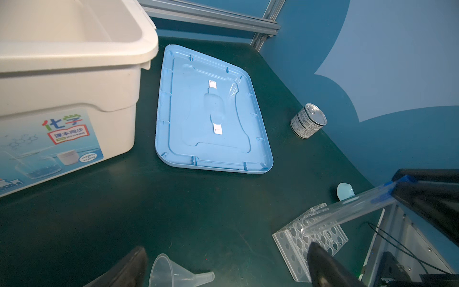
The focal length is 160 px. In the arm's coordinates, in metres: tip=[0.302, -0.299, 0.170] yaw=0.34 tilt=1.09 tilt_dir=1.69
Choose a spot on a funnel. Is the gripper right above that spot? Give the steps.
Funnel: at (168, 275)
Going straight down, the gripper lands at: (179, 265)
Gap right in the picture ≈ -0.012 m
Gap up in the picture ≈ -0.011 m
Picture right, in the arm's axes = (cos(yaw), sin(yaw)) = (cos(0.34), sin(0.34)) = (0.943, 0.333)
Picture up, in the arm's axes = (-sin(yaw), cos(yaw)) = (-0.333, 0.943)
Move = gap right · picture right + gap up · picture up = -0.012 · (0.943, 0.333) + (-0.011) · (-0.333, 0.943) = (-0.008, -0.014) m
New position = tip + move = (0.302, -0.299) + (-0.008, -0.014) = (0.294, -0.313) m
Length of the move = √((-0.008)² + (-0.014)²) = 0.016 m
Lined up (within 0.02 m)? 0.016 < 0.02, so yes
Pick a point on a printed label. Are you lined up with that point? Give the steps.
Printed label: at (48, 144)
Going straight down, the gripper lands at: (179, 265)
Gap right in the picture ≈ -0.146 m
Gap up in the picture ≈ 0.087 m
Picture right, in the arm's axes = (cos(yaw), sin(yaw)) = (cos(0.34), sin(0.34)) = (0.943, 0.333)
Picture up, in the arm's axes = (-sin(yaw), cos(yaw)) = (-0.333, 0.943)
Move = gap right · picture right + gap up · picture up = -0.146 · (0.943, 0.333) + 0.087 · (-0.333, 0.943) = (-0.167, 0.033) m
New position = tip + move = (0.302, -0.299) + (-0.167, 0.033) = (0.135, -0.266) m
Length of the move = √((-0.167)² + 0.033²) = 0.170 m
Lined up (within 0.02 m)? 0.170 ≥ 0.02, so no
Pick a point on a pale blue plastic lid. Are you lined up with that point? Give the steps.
Pale blue plastic lid: at (196, 107)
Going straight down, the gripper lands at: (179, 265)
Gap right in the picture ≈ -0.006 m (as if seen from straight overhead; perspective puts the point's pixel right of the landing spot)
Gap up in the picture ≈ 0.277 m
Picture right, in the arm's axes = (cos(yaw), sin(yaw)) = (cos(0.34), sin(0.34)) = (0.943, 0.333)
Picture up, in the arm's axes = (-sin(yaw), cos(yaw)) = (-0.333, 0.943)
Move = gap right · picture right + gap up · picture up = -0.006 · (0.943, 0.333) + 0.277 · (-0.333, 0.943) = (-0.098, 0.259) m
New position = tip + move = (0.302, -0.299) + (-0.098, 0.259) = (0.204, -0.040) m
Length of the move = √((-0.098)² + 0.259²) = 0.277 m
Lined up (within 0.02 m)? 0.277 ≥ 0.02, so no
